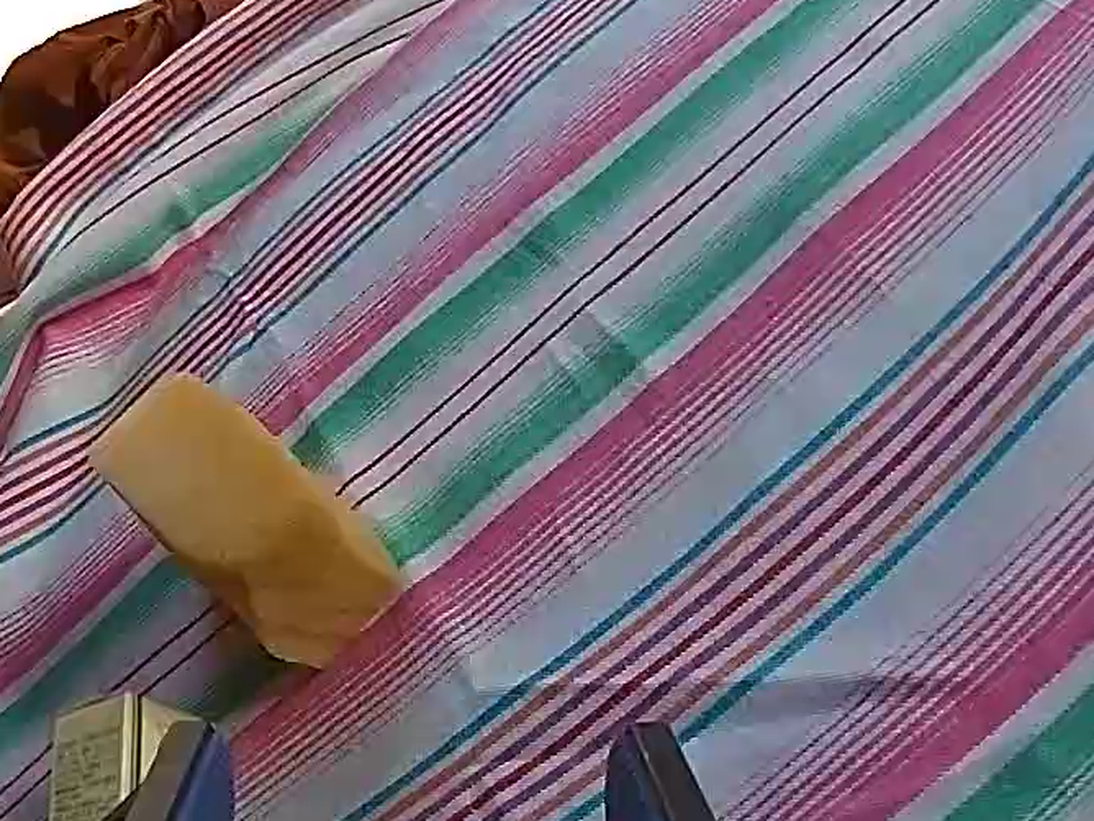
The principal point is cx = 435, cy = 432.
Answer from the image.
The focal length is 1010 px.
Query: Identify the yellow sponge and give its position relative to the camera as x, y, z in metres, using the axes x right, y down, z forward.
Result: (-0.040, 0.004, 0.210)
